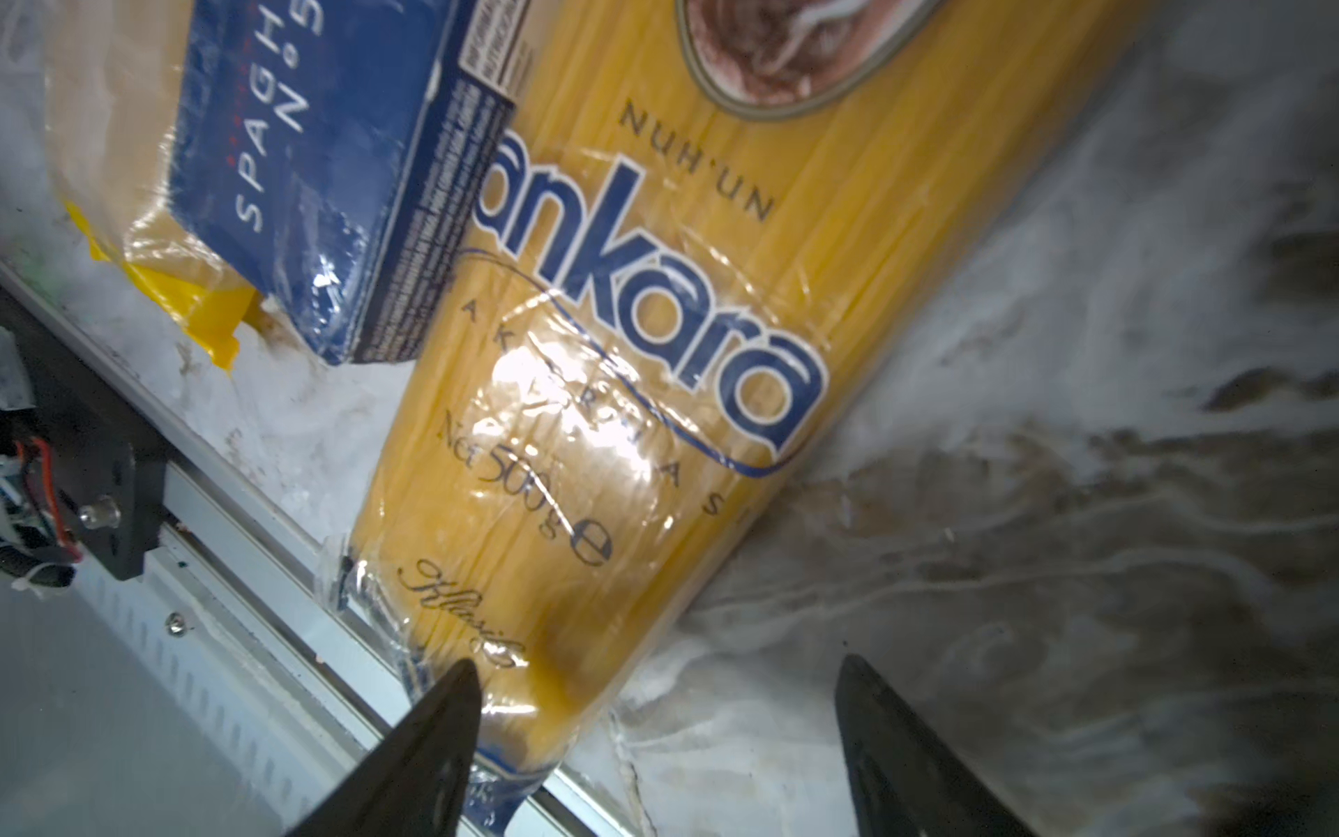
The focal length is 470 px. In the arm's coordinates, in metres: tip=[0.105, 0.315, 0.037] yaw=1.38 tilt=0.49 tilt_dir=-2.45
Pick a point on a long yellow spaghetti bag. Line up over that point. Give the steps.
Long yellow spaghetti bag: pixel (755, 164)
Where the gripper would land: (697, 622)
Error right in the picture ≈ 0.016 m
Error up in the picture ≈ 0.089 m
Picture right, in the arm's axes = (cos(yaw), sin(yaw)) = (cos(1.38), sin(1.38)) = (0.190, 0.982)
Picture up, in the arm's axes = (-sin(yaw), cos(yaw)) = (-0.982, 0.190)
Move = error right × picture right + error up × picture up = 0.016 × (0.190, 0.982) + 0.089 × (-0.982, 0.190) = (-0.084, 0.033) m
Target = tip + move = (0.105, 0.315) + (-0.084, 0.033) = (0.021, 0.348) m
Length of the move = √((-0.084)² + 0.033²) = 0.090 m
Lined up already (within 0.02 m)? 0.090 ≥ 0.02, so no
